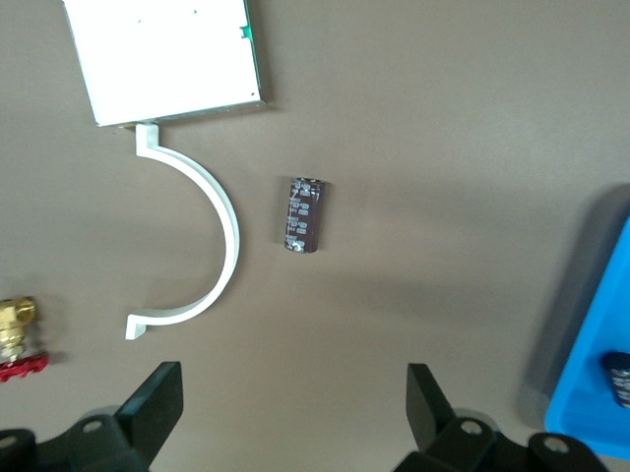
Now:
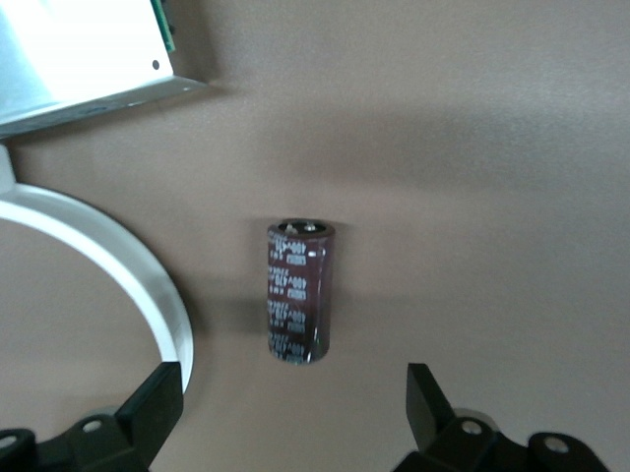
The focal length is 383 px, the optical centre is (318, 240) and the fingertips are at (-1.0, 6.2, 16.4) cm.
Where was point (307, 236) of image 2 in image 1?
[311, 182]
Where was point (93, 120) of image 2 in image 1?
[206, 116]
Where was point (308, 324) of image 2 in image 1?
[308, 230]
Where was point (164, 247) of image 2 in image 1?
[230, 187]
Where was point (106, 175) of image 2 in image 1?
[206, 146]
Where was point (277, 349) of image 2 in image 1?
[289, 244]
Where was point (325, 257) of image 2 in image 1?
[319, 194]
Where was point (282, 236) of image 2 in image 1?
[298, 181]
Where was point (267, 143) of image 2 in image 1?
[294, 136]
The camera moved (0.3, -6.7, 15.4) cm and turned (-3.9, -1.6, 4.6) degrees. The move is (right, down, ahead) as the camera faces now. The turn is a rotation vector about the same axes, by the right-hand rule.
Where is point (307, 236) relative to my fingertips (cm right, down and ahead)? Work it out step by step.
Match in image 1: (311, 182)
Lens distortion: small
With the camera's turn undone = (311, 182) rotated by (3.9, 1.6, -4.6) degrees = (316, 155)
Shift in y = 155 − 236 = -81 px
Pixels from centre = 155 − 240 = -85 px
Depth = (focal length × move down − pixels from centre × move ahead) ÷ shift = (383 × (-6.7) − (-85) × 15.4) ÷ (-81) = (-2566.1 − (-1309)) ÷ (-81) = -1257.1 ÷ (-81) = 15.5 cm
Right of the camera = (x − centre x) × depth ÷ focal length = (307 − 318) × 15.5 ÷ 383 = -0.4 cm
Down from the camera = (y − centre y) × depth ÷ focal length = (236 − 240) × 15.5 ÷ 383 = -0.2 cm
Offset = (right, down, depth) − fingertips = (-0.4, -0.2, 15.5) − (-1.0, 6.2, 16.4) = (0.6, -6.4, -0.9) cm
Between the fingers? no
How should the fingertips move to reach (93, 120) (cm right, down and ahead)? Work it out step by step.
Match in image 1: (206, 116)
Lens distortion: small
With the camera's turn undone = (206, 116) rotated by (3.9, 1.6, -4.6) degrees = (204, 97)
Shift in x = 204 − 93 = 111 px
Pixels from centre = 204 − 318 = -114 px
Depth = (focal length × move right − pixels from centre × move ahead) ÷ shift = (383 × 0.3 − (-114) × 15.4) ÷ 111 = (114.9 − (-1755.6)) ÷ 111 = 1870.5 ÷ 111 = 16.9 cm
Right of the camera ≈ -10.1 cm
Down from the camera ≈ -5.4 cm
Offset = (right, down, depth) − fingertips = (-10.1, -5.4, 16.9) − (-1.0, 6.2, 16.4) = (-9.1, -11.6, 0.5) cm
Between the fingers? no
